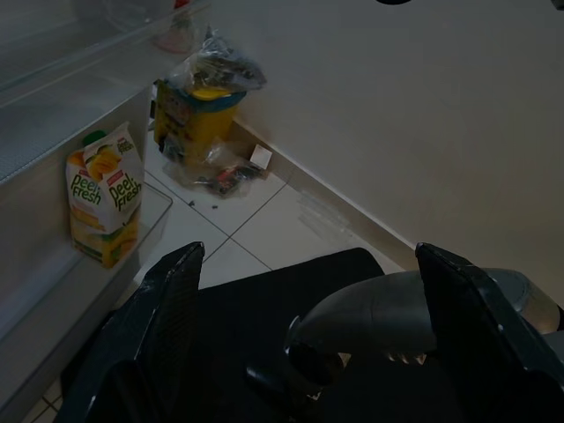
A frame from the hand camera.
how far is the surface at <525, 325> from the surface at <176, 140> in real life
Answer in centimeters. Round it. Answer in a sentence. I'd say 109 cm.
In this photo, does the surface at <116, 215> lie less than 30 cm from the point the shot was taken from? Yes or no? no
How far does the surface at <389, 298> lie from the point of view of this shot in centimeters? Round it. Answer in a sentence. It's 40 cm away.
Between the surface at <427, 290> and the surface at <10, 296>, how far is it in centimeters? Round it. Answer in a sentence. I get 55 cm.
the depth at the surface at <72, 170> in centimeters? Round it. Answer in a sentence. That's 43 cm.
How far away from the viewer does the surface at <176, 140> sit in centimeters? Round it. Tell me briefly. 106 cm or so.
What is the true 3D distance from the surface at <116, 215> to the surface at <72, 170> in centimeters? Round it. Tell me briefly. roughly 8 cm
